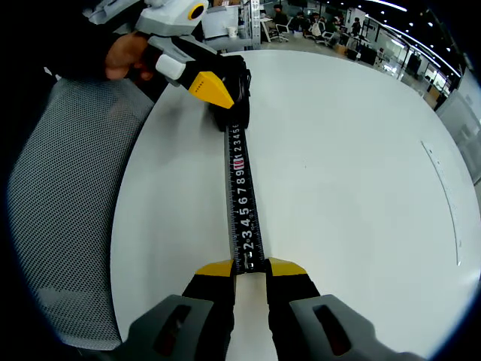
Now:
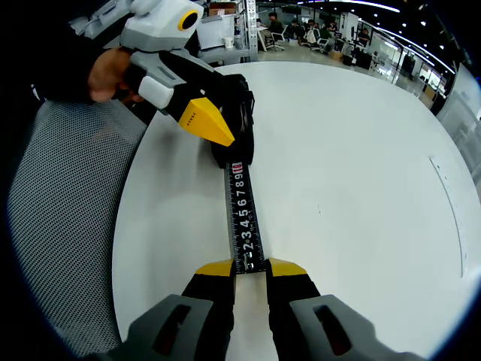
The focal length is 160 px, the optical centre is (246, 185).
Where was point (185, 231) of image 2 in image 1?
[185, 186]
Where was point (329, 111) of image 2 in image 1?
[323, 94]
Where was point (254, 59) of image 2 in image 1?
[257, 48]
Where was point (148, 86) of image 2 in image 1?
[165, 62]
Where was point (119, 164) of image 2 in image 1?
[126, 136]
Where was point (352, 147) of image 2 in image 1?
[342, 125]
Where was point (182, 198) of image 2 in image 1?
[184, 160]
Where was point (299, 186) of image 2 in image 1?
[289, 151]
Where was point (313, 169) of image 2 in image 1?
[303, 139]
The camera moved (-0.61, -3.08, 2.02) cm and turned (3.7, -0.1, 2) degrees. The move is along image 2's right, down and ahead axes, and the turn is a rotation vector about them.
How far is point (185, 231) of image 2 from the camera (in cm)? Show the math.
In image 1: (185, 186)
Lens distortion: too large to triangulate
Depth ≈ 14.3 cm
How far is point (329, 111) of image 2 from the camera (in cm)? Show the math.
In image 1: (323, 94)
Lens distortion: too large to triangulate
Depth ≈ 22.9 cm
